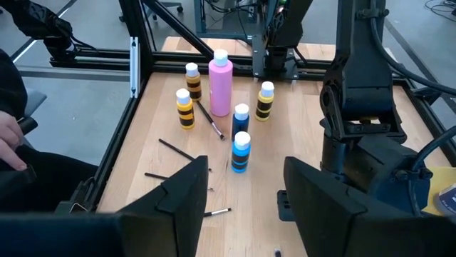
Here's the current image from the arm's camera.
Considering only the image's vertical axis, to reach the purple bottle located at column 221, row 64, which way does the blue bottle located at column 241, row 143 need to move? -> Up.
Judging by the photo, is the purple bottle located at column 221, row 64 left of the gripper fingertips or right of them? -> Left.
If the camera-carrying gripper advances 10 cm, do the fingertips travel past the point even with the blue bottle located at column 241, row 143? (yes/no) -> No.
